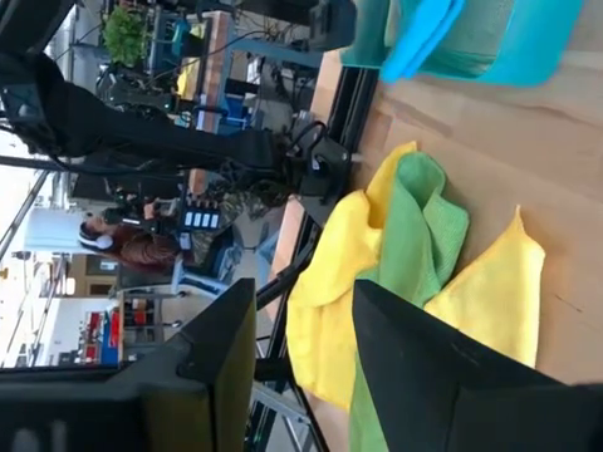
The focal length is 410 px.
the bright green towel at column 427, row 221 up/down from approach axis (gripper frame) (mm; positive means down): 86
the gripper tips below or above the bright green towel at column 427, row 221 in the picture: below
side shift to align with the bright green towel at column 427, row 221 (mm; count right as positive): 144
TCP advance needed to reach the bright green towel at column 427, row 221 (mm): 291
